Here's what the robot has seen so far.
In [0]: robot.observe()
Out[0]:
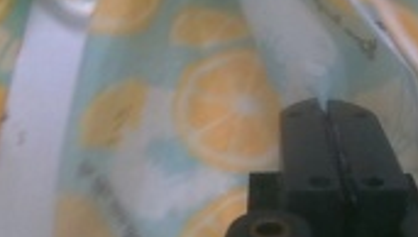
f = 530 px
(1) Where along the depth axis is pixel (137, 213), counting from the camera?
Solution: 15.0 cm
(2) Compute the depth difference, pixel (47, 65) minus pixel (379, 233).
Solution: 13.1 cm
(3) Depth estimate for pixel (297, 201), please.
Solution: 7.8 cm
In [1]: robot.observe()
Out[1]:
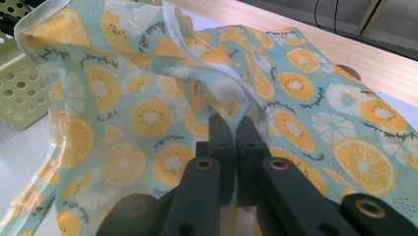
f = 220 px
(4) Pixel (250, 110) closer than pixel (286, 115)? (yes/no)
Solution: yes
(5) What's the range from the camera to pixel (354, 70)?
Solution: 29.3 cm
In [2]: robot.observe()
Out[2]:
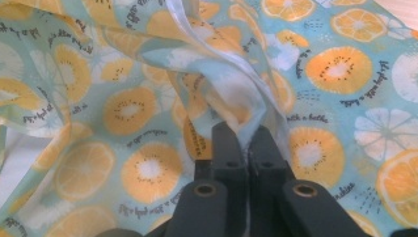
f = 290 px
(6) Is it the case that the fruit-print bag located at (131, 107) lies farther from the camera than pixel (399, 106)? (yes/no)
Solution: yes
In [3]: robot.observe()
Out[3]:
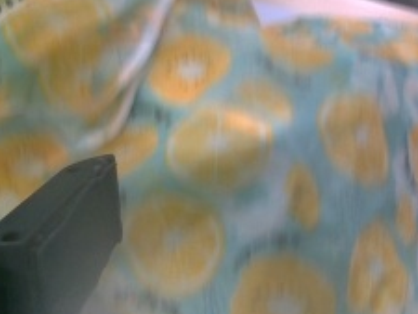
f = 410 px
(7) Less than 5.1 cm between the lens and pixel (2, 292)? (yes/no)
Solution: no
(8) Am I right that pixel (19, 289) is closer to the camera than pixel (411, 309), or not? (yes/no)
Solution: yes
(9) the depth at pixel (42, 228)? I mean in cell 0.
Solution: 17.0 cm
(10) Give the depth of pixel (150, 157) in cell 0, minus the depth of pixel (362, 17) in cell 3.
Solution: -27.9 cm
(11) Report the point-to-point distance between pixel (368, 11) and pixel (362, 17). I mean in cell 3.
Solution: 1.5 cm
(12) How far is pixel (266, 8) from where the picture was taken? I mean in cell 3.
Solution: 45.5 cm
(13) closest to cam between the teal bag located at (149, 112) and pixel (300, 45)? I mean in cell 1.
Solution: the teal bag located at (149, 112)
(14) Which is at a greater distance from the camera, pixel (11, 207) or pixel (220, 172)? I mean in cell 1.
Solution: pixel (11, 207)
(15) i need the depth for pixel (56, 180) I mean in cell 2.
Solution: 21.2 cm
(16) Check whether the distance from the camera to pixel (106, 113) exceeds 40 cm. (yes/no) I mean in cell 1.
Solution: no
